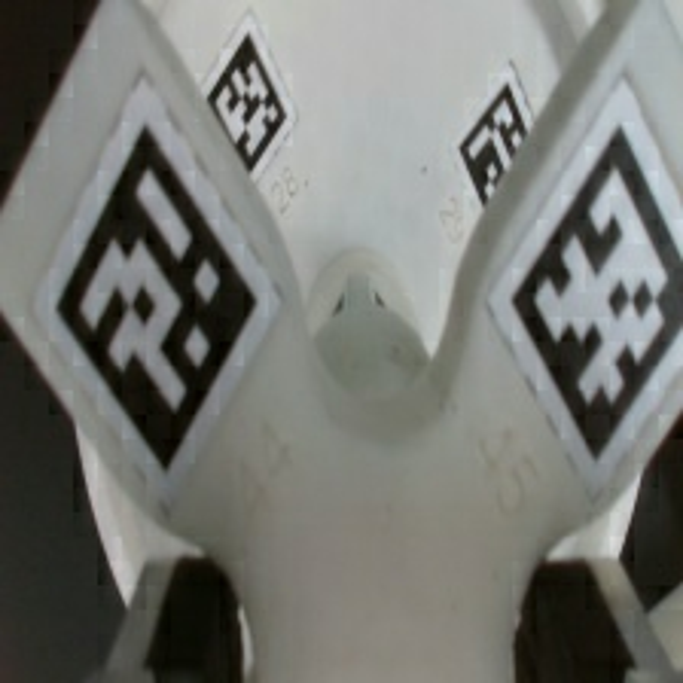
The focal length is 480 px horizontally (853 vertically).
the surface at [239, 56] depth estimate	16.5 cm
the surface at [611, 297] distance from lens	6.3 cm
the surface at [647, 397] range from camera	6.5 cm
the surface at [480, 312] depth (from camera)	6.5 cm
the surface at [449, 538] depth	7.1 cm
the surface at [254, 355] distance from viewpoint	6.5 cm
